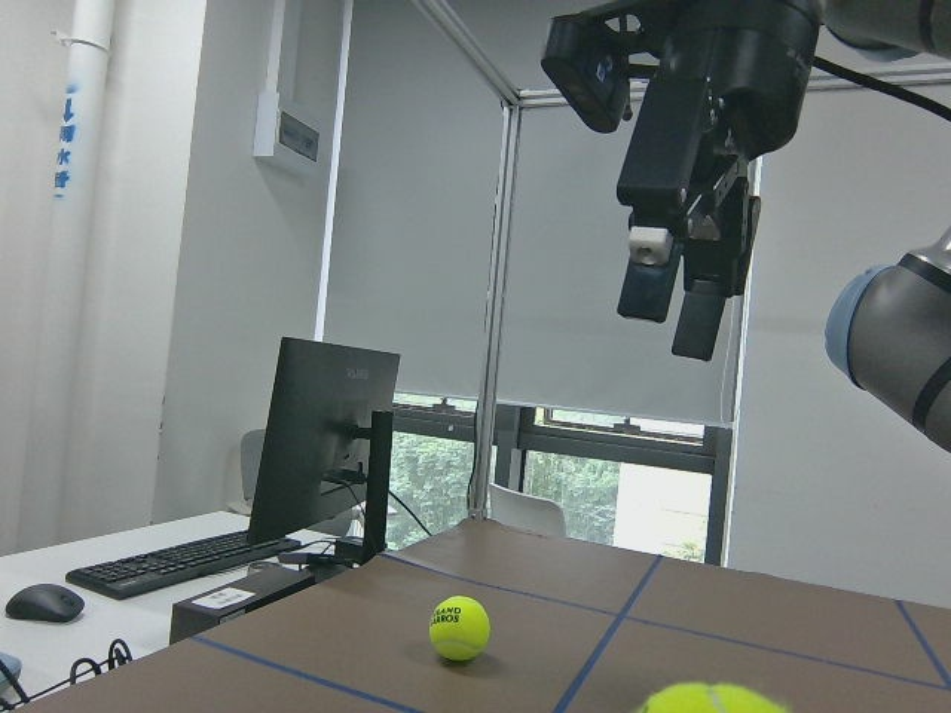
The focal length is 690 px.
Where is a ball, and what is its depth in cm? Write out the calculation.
Location: (461, 627)
Opposite edges: (430, 628), (489, 628)
Size in the image = 489 - 430 = 59 px
Physical size: about 6.6 cm
Distance from the camera = focal length * physical size / size in the image = 690 * 6.6 / 59 = 77.2 cm
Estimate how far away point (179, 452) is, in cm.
230.1
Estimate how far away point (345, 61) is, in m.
2.99
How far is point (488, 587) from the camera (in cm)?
102.5
